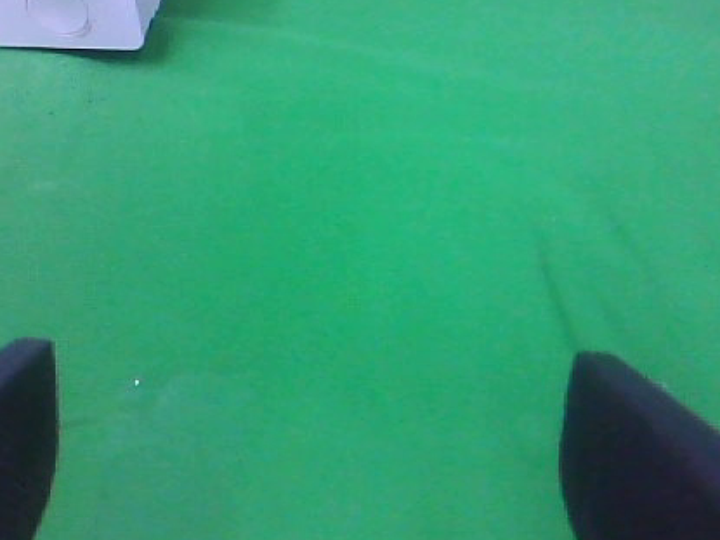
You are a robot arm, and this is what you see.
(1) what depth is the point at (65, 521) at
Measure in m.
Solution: 0.364 metres.
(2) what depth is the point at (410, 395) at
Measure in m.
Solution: 0.402 metres.
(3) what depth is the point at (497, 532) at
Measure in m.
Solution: 0.369 metres.
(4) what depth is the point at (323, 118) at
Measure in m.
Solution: 0.504 metres.
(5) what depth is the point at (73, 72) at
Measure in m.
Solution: 0.518 metres.
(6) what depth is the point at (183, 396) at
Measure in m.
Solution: 0.397 metres.
